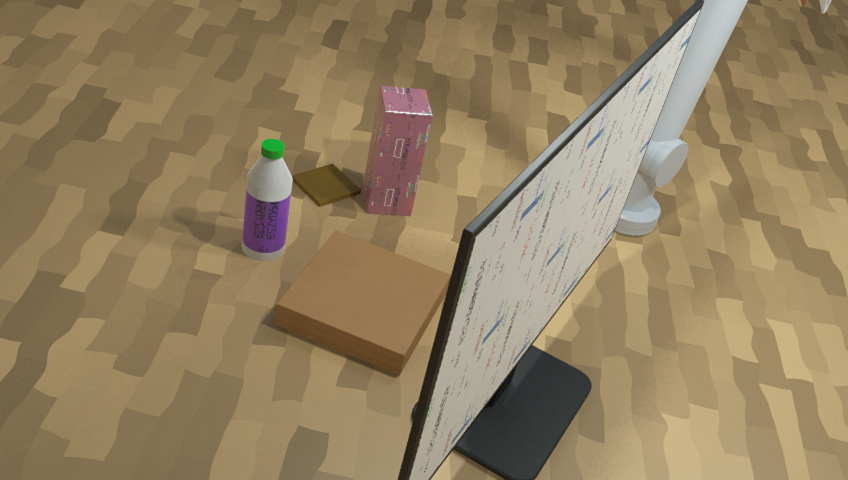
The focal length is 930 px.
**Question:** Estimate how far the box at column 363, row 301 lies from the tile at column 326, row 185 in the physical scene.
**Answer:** 30 centimeters

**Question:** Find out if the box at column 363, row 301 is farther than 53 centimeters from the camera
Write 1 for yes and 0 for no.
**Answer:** 1

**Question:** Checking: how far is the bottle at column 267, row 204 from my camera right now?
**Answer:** 125 centimeters

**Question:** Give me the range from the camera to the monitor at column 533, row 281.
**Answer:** 97 centimeters

